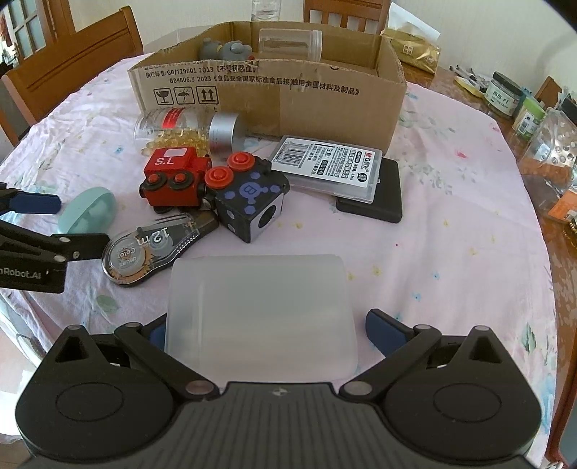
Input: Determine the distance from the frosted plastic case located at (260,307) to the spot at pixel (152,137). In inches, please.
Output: Looks like 6.9 in.
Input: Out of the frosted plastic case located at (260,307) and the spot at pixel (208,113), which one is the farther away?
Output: I think the spot at pixel (208,113).
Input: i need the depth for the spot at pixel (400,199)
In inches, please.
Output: It's roughly 7.6 in from the lens.
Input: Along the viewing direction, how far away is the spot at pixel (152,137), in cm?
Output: The depth is 19.6 cm.
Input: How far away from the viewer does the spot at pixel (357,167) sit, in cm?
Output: About 18.9 cm from the camera.
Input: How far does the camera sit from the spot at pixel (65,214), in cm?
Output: Estimated at 16.3 cm.
